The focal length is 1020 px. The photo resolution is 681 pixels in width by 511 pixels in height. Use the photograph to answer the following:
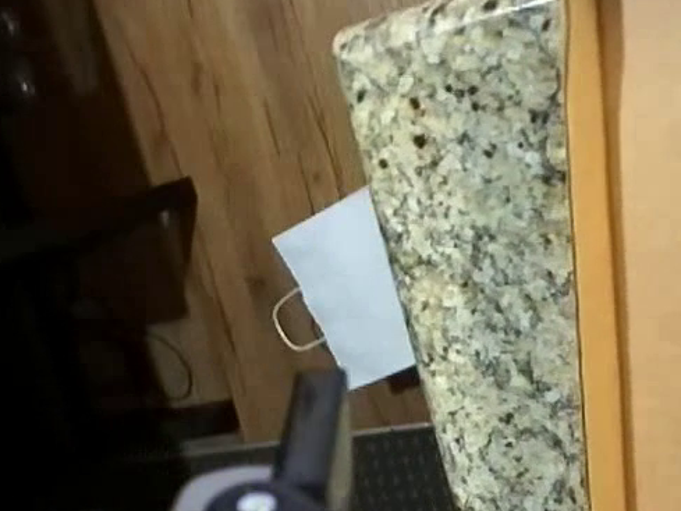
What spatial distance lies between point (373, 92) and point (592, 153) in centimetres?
11.0

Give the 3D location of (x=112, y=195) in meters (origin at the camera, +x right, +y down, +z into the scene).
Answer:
(-0.355, -0.092, 1.658)

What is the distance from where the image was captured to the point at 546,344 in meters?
0.474

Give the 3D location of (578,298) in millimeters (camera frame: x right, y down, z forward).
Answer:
(104, 19, 438)

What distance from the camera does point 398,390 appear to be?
1.500 m

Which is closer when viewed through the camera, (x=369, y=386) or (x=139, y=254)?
(x=369, y=386)

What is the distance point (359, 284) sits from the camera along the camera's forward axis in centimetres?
133.2

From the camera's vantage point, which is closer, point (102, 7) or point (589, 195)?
point (589, 195)

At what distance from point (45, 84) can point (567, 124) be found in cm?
137.5

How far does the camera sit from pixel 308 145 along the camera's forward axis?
1.486 m

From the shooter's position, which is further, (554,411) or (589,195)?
(554,411)

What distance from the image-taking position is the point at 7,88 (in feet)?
5.345

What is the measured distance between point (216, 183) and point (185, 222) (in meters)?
0.087

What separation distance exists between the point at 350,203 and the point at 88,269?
586 mm

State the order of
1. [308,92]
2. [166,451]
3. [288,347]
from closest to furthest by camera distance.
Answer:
[308,92] < [288,347] < [166,451]

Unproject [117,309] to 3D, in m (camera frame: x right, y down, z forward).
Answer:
(-0.358, 0.090, 1.704)

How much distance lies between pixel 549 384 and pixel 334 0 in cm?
103.5

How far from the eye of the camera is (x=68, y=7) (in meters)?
1.616

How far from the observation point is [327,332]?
137.2cm

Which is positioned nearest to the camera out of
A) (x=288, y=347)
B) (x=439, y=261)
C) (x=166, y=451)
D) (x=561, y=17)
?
(x=561, y=17)

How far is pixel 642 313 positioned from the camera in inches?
17.65

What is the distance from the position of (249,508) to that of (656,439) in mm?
383

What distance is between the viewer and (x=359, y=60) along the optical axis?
0.486 m
